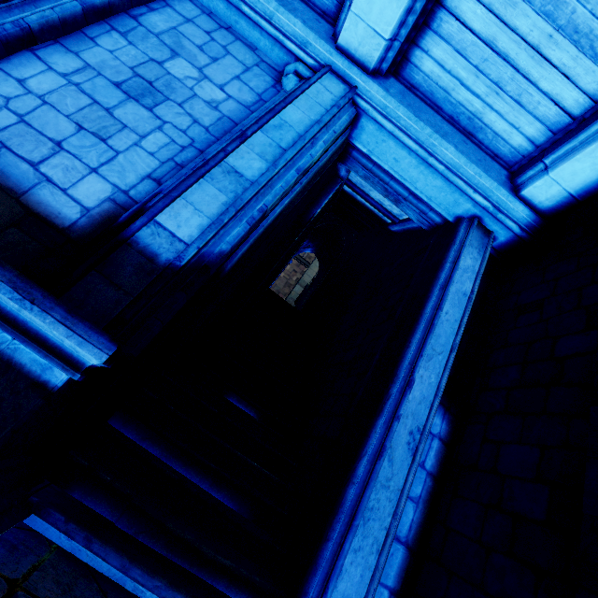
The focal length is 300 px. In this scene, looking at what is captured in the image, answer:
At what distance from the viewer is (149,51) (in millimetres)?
3754

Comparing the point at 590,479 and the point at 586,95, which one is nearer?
the point at 590,479

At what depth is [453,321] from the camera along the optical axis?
3.79 metres

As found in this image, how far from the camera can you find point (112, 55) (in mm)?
3553

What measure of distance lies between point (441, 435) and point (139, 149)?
4807 millimetres

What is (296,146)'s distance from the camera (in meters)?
3.47

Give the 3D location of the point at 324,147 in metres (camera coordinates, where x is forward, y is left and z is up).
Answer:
(3.94, -0.34, 2.00)

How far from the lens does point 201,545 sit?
2531 millimetres

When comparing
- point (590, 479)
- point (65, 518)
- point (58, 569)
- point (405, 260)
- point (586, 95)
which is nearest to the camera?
point (58, 569)

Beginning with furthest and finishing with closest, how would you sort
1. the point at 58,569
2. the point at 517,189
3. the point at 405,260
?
the point at 405,260 > the point at 517,189 > the point at 58,569

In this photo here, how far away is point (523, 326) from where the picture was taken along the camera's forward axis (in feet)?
13.0

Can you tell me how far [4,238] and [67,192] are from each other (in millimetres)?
661

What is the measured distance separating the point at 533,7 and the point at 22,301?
5.58 meters

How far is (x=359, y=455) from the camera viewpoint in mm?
3008

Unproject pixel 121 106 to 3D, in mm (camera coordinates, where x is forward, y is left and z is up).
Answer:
(3365, 1993, 2172)

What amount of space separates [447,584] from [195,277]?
3.68m

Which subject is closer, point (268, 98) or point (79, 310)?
point (79, 310)

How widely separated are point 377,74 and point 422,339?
375 centimetres

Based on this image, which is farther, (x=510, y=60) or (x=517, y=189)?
(x=517, y=189)

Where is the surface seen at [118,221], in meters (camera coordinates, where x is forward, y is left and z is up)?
(2.85, 1.72, 0.74)

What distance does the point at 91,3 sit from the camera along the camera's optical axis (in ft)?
11.4

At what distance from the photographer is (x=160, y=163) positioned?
3279 millimetres

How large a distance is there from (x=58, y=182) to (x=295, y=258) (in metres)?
19.2
